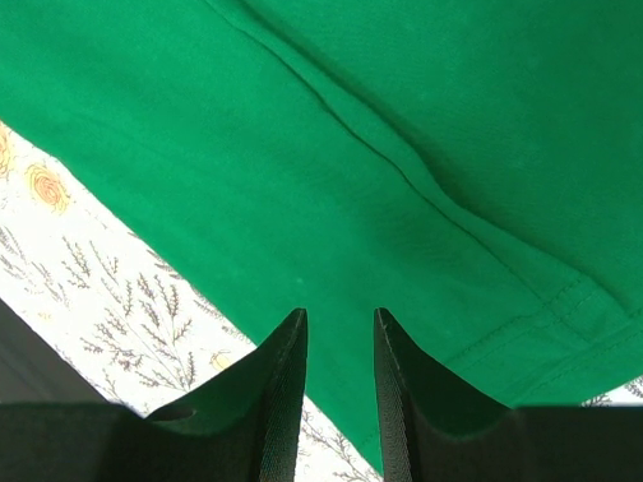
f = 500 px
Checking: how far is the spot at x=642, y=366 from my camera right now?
Around 154 mm
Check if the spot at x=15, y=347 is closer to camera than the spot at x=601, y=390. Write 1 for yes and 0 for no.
0
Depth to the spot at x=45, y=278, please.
Around 287 mm
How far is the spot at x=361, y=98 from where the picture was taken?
Around 157 mm
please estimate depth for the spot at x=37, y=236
Around 272 mm
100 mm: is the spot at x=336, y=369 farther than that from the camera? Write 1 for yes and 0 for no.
1
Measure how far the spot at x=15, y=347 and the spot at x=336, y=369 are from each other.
Around 250 mm
